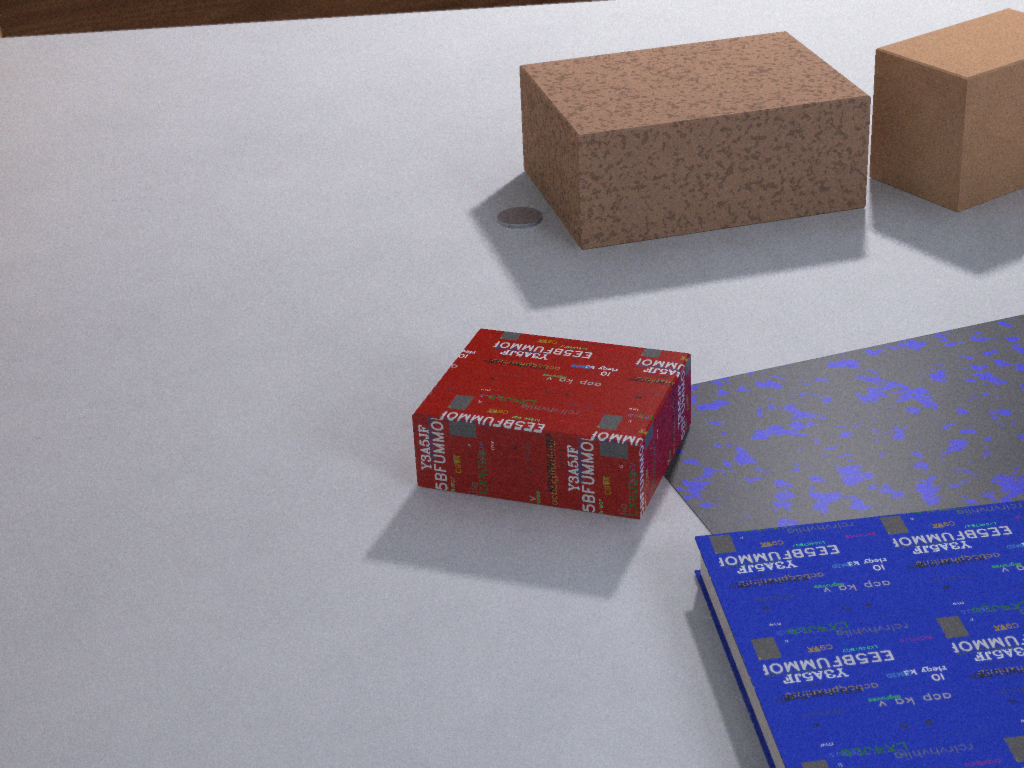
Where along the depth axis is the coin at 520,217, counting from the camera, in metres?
In this image, the depth of the coin at 520,217 is roughly 0.869 metres.
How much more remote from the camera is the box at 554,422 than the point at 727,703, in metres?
With the point at 727,703 set to zero depth, the box at 554,422 sits at 0.089 metres.
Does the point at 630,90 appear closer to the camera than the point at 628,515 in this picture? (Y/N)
N
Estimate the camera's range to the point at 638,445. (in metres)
The point at 638,445 sits 0.627 metres from the camera.
